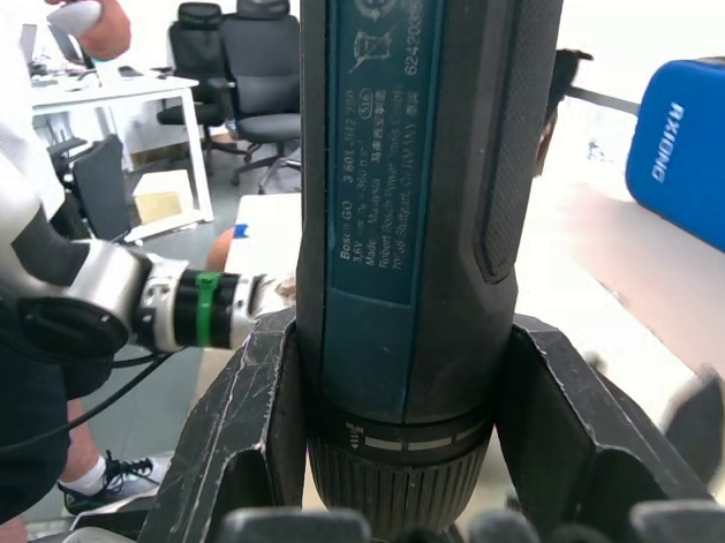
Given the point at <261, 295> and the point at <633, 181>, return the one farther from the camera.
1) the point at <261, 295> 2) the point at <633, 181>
2) the point at <633, 181>
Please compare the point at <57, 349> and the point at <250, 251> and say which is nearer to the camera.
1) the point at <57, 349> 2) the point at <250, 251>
1) the point at <57, 349>
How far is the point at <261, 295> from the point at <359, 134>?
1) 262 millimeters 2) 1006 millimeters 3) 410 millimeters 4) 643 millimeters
1) 262 millimeters
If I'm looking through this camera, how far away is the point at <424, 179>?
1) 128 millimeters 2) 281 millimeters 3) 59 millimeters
3) 59 millimeters
